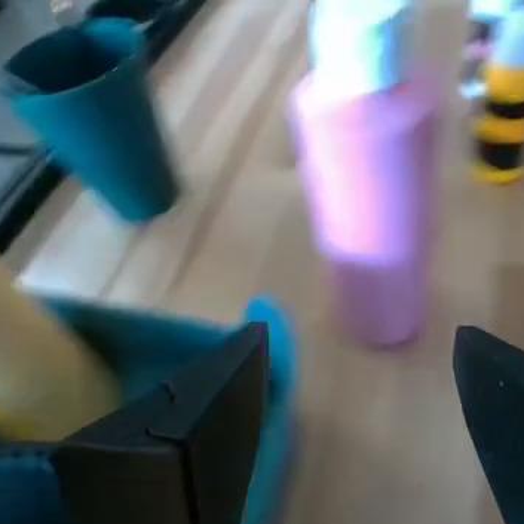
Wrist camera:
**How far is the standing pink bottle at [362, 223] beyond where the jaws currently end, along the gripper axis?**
Around 7.4 centimetres forward.

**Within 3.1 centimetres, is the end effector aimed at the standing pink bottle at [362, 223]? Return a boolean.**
true

